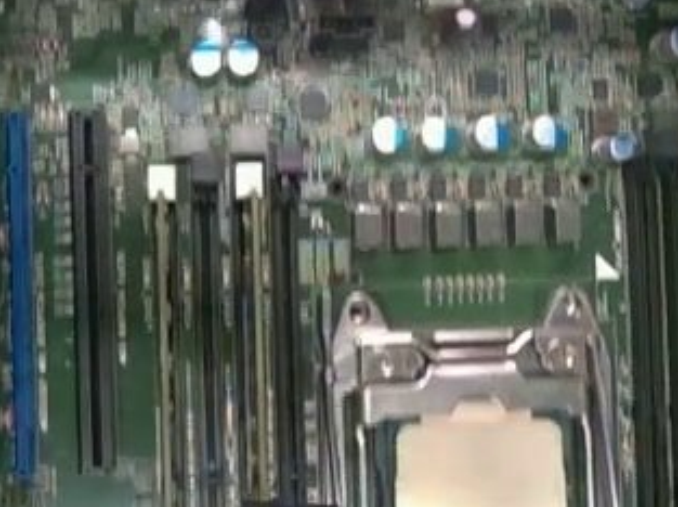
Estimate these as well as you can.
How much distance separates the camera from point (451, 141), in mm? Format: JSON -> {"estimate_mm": 229}
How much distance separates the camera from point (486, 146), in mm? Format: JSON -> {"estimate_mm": 224}
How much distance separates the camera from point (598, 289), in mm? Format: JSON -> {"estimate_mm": 237}
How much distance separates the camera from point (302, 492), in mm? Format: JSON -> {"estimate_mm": 223}
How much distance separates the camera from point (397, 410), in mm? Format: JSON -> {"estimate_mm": 222}
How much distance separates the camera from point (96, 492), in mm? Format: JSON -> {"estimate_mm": 216}
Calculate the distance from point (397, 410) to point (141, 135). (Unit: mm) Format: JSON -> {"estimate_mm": 96}
